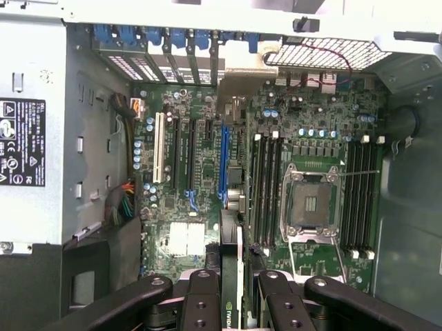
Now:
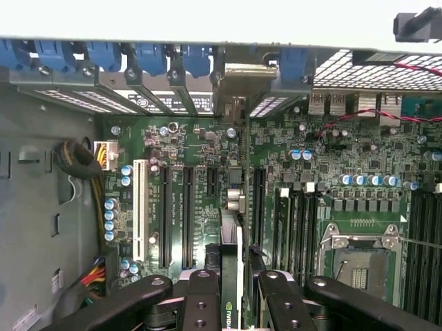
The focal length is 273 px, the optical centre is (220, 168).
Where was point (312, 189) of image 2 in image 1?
[276, 136]
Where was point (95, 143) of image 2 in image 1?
[131, 99]
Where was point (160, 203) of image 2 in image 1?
[172, 145]
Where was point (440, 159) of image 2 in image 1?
[368, 121]
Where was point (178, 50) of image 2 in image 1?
[192, 35]
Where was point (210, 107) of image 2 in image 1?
[209, 79]
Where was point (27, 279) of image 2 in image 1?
[96, 170]
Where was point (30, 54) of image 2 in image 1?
[112, 34]
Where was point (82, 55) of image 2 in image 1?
[139, 36]
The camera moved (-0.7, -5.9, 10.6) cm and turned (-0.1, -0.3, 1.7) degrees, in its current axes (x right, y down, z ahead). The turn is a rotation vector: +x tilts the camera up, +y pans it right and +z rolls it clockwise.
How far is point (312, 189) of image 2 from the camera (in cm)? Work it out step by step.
Same point in image 1: (276, 136)
Lens distortion: small
Without the rotation = (276, 136) rotated by (0.1, 0.3, -1.7) degrees = (277, 134)
Parallax in y = 134 − 189 = -55 px
Pixels from centre = 134 − 168 = -34 px
Depth = (focal length × move down − pixels from centre × move ahead) ÷ parallax = (273 × (-5.9) − (-34) × 10.6) ÷ (-55) = (-1610.7 − (-360.4)) ÷ (-55) = -1250.3 ÷ (-55) = 22.7 cm
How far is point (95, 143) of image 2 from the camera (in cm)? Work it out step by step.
Same point in image 1: (131, 99)
Lens distortion: small
Without the rotation = (131, 99) rotated by (0.1, 0.3, -1.7) degrees = (131, 101)
Parallax in y = 101 − 143 = -42 px
Pixels from centre = 101 − 168 = -67 px
Depth = (focal length × move down − pixels from centre × move ahead) ÷ parallax = (273 × (-5.9) − (-67) × 10.6) ÷ (-42) = (-1610.7 − (-710.2)) ÷ (-42) = -900.5 ÷ (-42) = 21.4 cm
